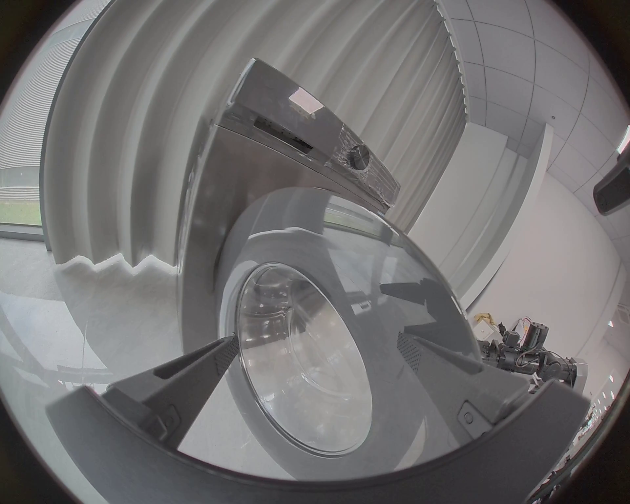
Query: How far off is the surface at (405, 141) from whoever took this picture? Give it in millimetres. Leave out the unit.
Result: 1188
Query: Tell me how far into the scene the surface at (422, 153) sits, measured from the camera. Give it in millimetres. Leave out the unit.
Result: 1428
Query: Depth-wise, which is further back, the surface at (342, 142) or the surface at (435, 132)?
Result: surface at (435, 132)
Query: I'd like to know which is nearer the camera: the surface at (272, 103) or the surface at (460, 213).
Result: surface at (272, 103)
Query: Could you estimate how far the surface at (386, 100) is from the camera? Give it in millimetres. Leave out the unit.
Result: 837
